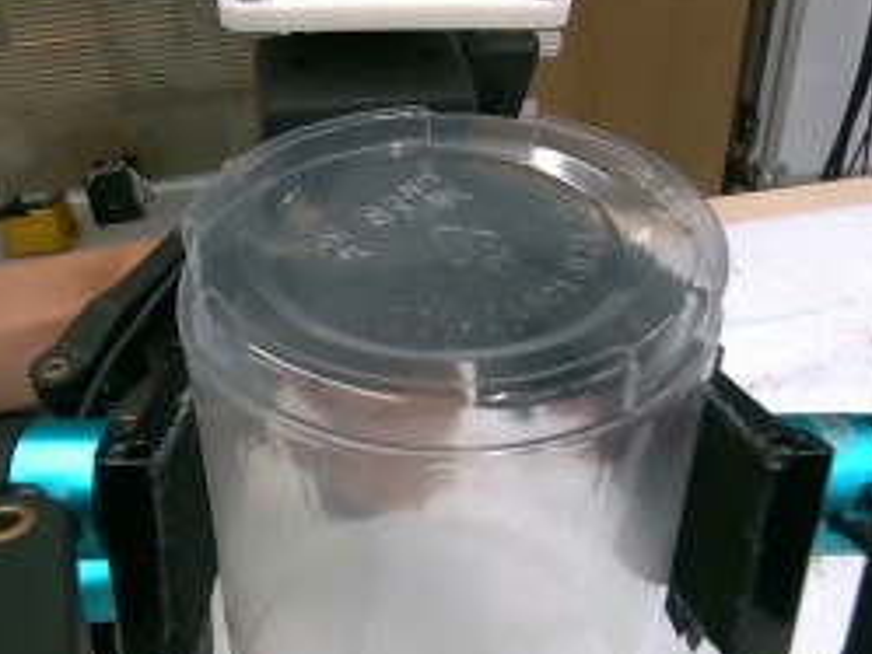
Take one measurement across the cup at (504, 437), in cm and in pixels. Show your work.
True span: about 5.1 cm
Edge pixels: (201, 437), (695, 437)
Apparent span = 695 - 201 = 494 px
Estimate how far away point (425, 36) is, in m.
0.17
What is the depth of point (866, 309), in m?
0.44
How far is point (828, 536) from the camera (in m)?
0.08
